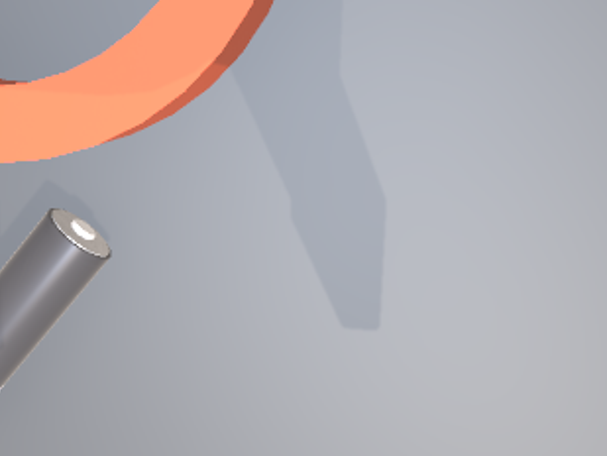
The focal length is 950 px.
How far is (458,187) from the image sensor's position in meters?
0.181

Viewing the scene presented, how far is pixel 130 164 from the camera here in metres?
0.185

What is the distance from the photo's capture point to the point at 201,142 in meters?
0.183

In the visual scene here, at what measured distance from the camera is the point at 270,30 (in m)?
0.179

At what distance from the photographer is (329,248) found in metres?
0.185

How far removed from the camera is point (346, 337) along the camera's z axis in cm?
18.8

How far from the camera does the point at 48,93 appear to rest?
0.523ft

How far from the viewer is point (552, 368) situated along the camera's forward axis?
0.185 m
